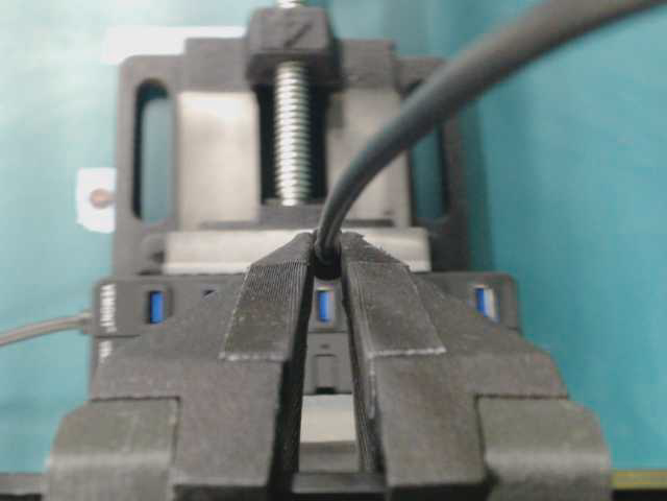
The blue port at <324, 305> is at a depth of 26 cm.
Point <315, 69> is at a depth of 29 cm.
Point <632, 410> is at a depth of 32 cm.
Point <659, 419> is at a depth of 32 cm.
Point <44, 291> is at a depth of 30 cm.
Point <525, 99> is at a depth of 34 cm.
